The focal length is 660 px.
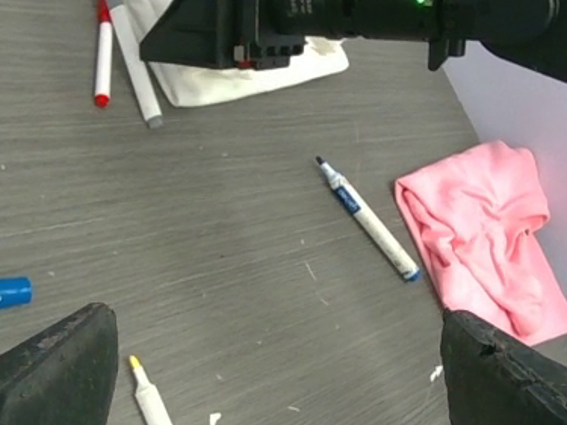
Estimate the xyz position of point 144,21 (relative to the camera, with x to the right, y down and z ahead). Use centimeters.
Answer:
(-10.5, -14.4, 50.1)

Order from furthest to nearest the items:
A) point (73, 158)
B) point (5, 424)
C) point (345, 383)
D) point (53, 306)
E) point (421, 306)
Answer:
point (421, 306) > point (345, 383) > point (73, 158) > point (53, 306) > point (5, 424)

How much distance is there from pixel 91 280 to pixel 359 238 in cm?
25.5

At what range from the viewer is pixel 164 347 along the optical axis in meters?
0.40

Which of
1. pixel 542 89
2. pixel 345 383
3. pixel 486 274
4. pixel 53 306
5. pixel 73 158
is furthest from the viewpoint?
pixel 542 89

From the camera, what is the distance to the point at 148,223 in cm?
43.5

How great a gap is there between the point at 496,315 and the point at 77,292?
41.7 centimetres

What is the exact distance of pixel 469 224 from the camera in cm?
65.1

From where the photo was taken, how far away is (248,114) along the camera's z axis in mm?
548

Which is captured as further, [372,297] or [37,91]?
[372,297]

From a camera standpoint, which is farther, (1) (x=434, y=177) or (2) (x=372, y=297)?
(1) (x=434, y=177)

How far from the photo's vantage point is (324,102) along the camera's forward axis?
628 mm

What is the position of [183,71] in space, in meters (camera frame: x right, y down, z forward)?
(-0.075, -0.106, 0.499)

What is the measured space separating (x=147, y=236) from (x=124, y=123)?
0.286ft

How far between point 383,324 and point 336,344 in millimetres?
62

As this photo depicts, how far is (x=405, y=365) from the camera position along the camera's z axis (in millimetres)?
531

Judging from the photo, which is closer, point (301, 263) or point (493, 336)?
point (493, 336)

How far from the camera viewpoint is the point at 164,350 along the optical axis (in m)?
0.40

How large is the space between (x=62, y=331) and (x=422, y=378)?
0.46 m

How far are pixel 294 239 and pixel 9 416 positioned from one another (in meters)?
0.43

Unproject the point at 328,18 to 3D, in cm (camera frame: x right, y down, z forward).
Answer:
(2.7, -11.2, 38.4)

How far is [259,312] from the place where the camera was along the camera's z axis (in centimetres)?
46.0

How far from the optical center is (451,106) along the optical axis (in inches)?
31.30
